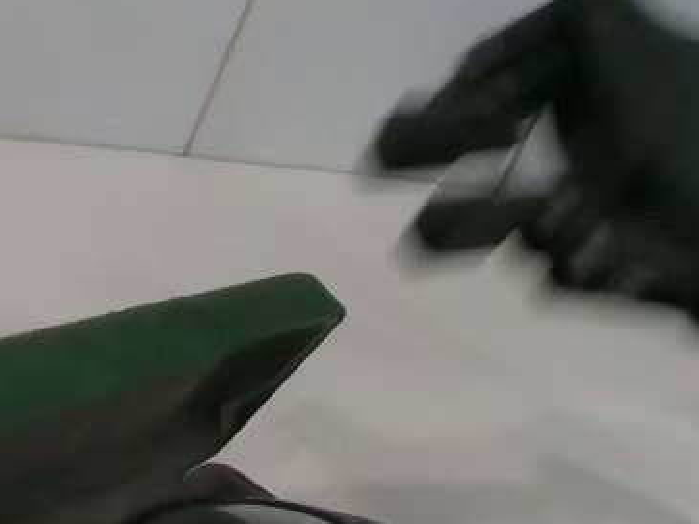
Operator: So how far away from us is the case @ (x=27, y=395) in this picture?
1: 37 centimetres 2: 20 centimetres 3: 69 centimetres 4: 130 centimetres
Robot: 2
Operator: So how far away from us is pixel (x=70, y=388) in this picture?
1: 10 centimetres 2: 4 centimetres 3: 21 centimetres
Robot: 3
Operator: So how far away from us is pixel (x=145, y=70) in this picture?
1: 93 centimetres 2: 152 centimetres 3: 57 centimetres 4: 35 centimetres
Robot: 3
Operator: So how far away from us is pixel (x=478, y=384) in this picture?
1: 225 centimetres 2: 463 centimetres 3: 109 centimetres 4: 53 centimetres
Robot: 4
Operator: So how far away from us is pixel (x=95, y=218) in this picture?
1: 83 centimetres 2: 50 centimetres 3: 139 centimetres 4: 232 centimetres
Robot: 2
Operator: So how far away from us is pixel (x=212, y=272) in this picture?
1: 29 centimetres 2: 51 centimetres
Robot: 2
